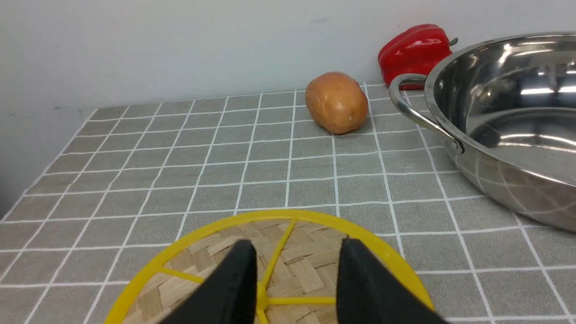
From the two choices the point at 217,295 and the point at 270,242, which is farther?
the point at 270,242

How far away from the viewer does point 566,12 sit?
1.620 feet

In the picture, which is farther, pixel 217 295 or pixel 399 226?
pixel 399 226

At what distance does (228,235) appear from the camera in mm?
300

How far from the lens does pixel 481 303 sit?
0.872ft

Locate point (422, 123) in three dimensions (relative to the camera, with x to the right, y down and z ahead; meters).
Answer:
(0.108, -0.031, 0.330)

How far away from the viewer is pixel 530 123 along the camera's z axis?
0.420 meters

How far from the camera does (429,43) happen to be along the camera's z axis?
474mm

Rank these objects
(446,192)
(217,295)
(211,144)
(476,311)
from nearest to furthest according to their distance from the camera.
(217,295) → (476,311) → (446,192) → (211,144)

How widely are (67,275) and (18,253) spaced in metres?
0.070

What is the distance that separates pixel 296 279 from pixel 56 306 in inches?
7.59

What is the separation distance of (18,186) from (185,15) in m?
0.464

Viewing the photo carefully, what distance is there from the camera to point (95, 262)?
1.134 feet

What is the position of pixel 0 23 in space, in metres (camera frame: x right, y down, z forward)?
(-0.379, -0.183, 0.545)

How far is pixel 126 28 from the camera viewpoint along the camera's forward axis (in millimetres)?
539

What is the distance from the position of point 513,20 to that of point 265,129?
32.9 centimetres

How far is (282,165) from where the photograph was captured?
16.56 inches

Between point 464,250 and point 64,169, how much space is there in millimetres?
429

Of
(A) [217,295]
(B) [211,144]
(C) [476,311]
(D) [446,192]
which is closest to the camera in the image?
(A) [217,295]

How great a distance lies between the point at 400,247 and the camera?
0.311 meters

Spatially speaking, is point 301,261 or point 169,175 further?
point 169,175

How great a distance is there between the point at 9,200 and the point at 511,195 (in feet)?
2.666

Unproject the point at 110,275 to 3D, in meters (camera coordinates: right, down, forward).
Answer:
(-0.142, 0.091, 0.330)
